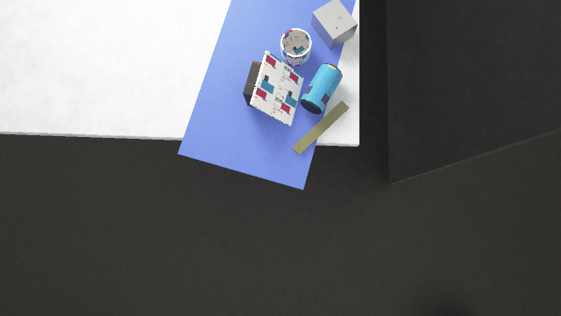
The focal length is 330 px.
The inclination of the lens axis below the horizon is 80 degrees.
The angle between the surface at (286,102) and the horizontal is 46 degrees.
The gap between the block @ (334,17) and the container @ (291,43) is 0.043 metres.
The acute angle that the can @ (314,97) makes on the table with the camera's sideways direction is 59 degrees.
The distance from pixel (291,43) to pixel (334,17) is 0.134 metres.
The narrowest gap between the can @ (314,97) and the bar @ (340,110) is 0.015 metres.
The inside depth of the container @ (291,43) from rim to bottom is 0.049 metres.
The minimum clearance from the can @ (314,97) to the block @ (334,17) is 0.065 metres.
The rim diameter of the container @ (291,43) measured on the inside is 0.073 metres.
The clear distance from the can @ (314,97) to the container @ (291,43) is 0.046 metres.
